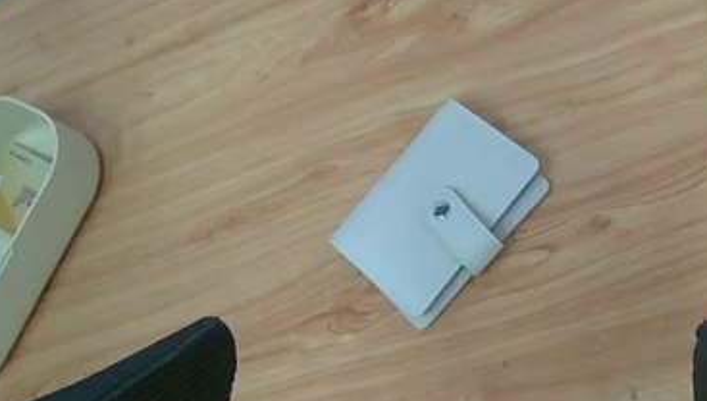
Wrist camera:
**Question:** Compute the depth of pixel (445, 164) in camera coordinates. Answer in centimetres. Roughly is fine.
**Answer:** 45 cm

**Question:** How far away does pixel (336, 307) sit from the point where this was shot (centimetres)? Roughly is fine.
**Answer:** 47 cm

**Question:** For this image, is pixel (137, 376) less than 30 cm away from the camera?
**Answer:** Yes

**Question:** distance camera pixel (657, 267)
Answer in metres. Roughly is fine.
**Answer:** 0.39 m

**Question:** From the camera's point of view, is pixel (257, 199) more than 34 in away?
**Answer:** No

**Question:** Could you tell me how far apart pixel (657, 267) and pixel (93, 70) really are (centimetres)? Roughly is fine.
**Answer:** 42 cm

